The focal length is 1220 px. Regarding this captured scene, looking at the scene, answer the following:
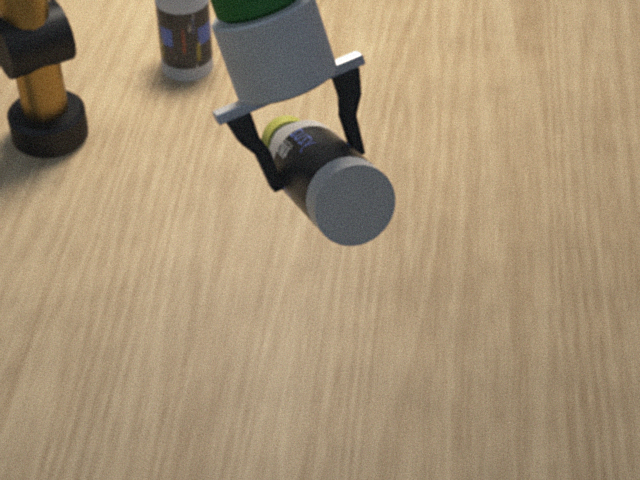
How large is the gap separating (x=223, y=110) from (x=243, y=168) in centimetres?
50.3

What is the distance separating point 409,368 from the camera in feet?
3.231

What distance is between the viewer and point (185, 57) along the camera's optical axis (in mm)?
1245

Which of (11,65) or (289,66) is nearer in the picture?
(289,66)

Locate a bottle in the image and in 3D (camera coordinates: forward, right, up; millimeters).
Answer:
[330,180], at (627, 5, 31)

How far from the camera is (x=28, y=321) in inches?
40.23

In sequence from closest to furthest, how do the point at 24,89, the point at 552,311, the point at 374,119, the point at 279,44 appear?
the point at 279,44, the point at 552,311, the point at 24,89, the point at 374,119

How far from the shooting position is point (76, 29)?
1.335 metres

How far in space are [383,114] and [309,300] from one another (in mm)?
267

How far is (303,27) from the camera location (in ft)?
2.082

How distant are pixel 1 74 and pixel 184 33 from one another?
20.5 centimetres

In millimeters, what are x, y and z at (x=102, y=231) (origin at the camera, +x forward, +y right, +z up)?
(1102, -196, 8)

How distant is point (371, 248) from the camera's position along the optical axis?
1.086 metres

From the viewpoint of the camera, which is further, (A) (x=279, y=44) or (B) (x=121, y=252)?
(B) (x=121, y=252)

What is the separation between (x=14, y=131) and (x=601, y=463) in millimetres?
620

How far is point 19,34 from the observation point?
1.089m

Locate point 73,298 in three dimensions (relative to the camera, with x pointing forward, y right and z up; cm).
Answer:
(104.1, -21.0, -5.0)

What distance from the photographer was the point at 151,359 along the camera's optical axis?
0.992 metres
